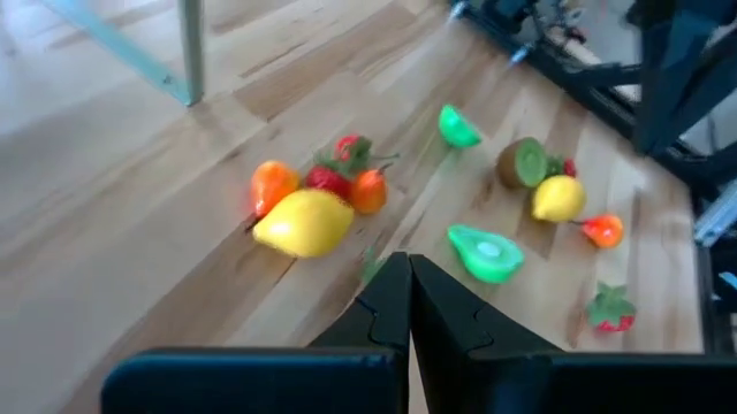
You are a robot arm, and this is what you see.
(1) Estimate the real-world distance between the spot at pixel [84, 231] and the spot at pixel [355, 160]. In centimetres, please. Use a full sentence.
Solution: The real-world distance between the spot at pixel [84, 231] and the spot at pixel [355, 160] is approximately 18.0 cm.
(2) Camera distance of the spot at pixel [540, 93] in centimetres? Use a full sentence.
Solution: The spot at pixel [540, 93] is at a depth of 49.4 cm.
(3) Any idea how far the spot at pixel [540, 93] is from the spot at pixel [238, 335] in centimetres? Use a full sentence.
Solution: Measured point to point, the spot at pixel [540, 93] and the spot at pixel [238, 335] are 47.2 cm apart.
